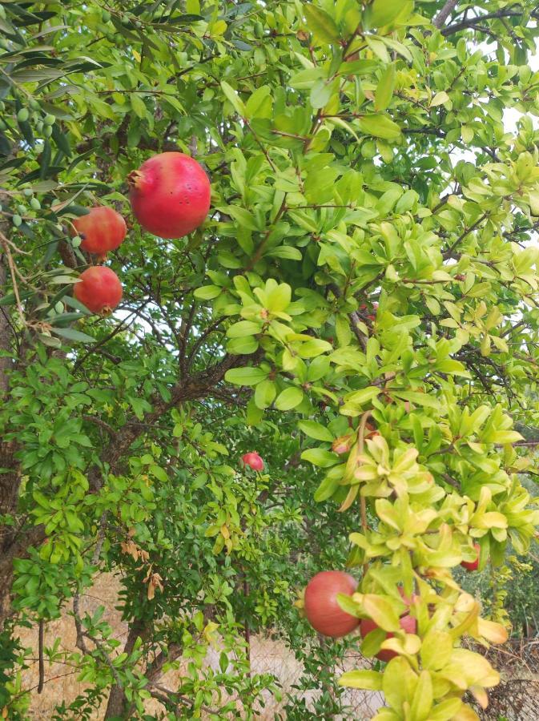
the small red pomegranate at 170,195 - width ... 0.3 ft.
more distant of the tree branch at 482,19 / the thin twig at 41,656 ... The thin twig.
